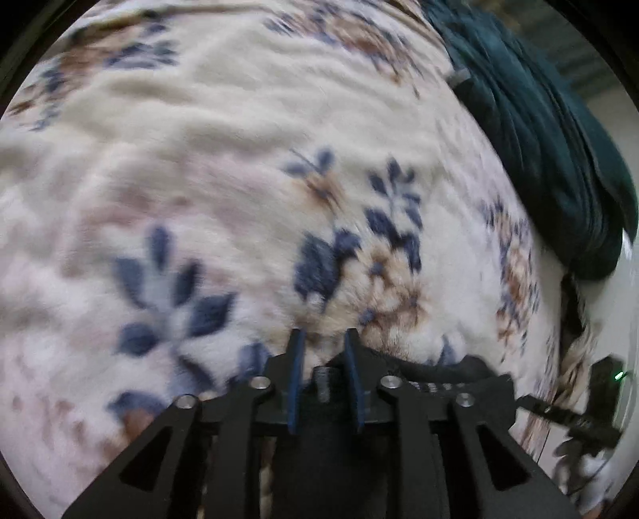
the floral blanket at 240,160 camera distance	12.2 centimetres
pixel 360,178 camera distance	15.8 centimetres
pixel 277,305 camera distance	12.3 centimetres
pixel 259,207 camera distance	12.5 centimetres
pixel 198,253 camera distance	10.9 centimetres
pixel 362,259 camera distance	15.0 centimetres
